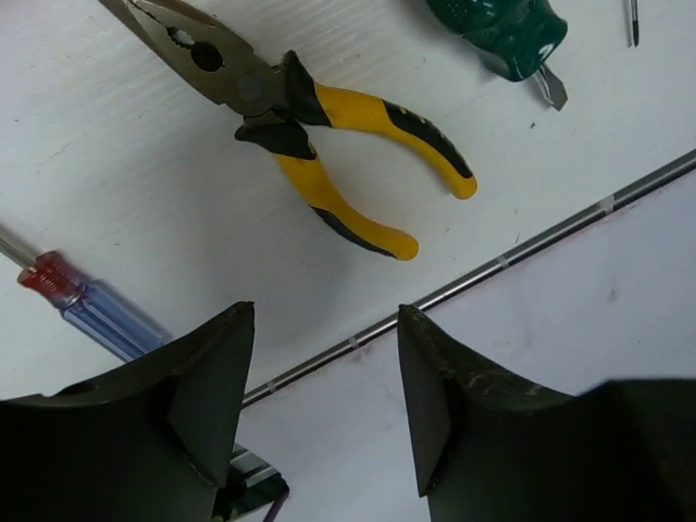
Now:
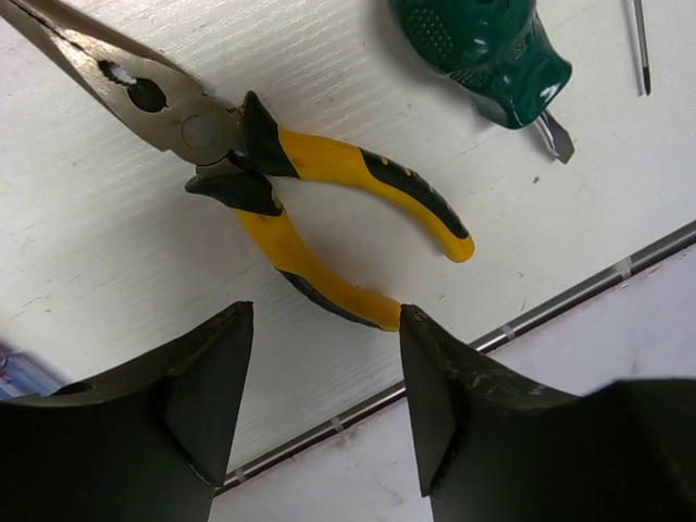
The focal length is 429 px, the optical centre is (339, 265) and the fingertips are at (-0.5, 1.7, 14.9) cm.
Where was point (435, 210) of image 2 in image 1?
[445, 154]
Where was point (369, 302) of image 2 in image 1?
[386, 234]
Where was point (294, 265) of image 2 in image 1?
[323, 202]
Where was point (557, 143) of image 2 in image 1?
[552, 92]
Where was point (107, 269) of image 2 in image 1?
[165, 206]
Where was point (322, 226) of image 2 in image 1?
[348, 167]
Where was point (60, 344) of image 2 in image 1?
[126, 273]
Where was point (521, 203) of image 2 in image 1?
[519, 147]
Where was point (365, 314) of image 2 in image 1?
[383, 245]
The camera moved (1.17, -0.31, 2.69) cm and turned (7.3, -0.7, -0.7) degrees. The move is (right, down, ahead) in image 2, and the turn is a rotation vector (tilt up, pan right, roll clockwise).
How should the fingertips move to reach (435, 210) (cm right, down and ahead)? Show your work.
Same point in image 1: (445, 154)
Lens distortion: small
Corrected for the turn = (445, 154) rotated by (-7.3, 0.7, 0.7) degrees = (449, 212)
Disparity in x = 449 - 435 = 14 px
Pixels from centre = 449 - 339 = 110 px
Depth = (focal length × move right - pixels from centre × move ahead) / disparity = (429 × 1.17 - 110 × 2.69) / 14 = (501.93 - 295.9) / 14 = 206.03 / 14 = 14.7 cm
Right of the camera = (x - centre x) × depth / focal length = (435 - 339) × 14.7 / 429 = 3.3 cm
Down from the camera = (y - centre y) × depth / focal length = (210 - 265) × 14.7 / 429 = -1.9 cm
From the fingertips = (right, down, depth) - fingertips = (3.3, -1.9, 14.7) - (-0.5, 1.7, 14.9) = (3.8, -3.6, -0.2) cm
Between the fingers? no
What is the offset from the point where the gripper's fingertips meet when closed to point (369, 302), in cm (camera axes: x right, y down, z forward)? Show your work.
Same point in image 1: (386, 234)
Lens distortion: small
Corrected for the turn = (386, 234) rotated by (-7.3, 0.7, 0.7) degrees = (391, 289)
Disparity in x = 391 - 369 = 22 px
Pixels from centre = 391 - 339 = 52 px
Depth = (focal length × move right - pixels from centre × move ahead) / disparity = (429 × 1.17 - 52 × 2.69) / 22 = (501.93 - 139.88) / 22 = 362.05 / 22 = 16.5 cm
Right of the camera = (x - centre x) × depth / focal length = (369 - 339) × 16.5 / 429 = 1.2 cm
Down from the camera = (y - centre y) × depth / focal length = (302 - 265) × 16.5 / 429 = 1.4 cm
From the fingertips = (right, down, depth) - fingertips = (1.2, 1.4, 16.5) - (-0.5, 1.7, 14.9) = (1.7, -0.3, 1.6) cm
Between the fingers? maybe
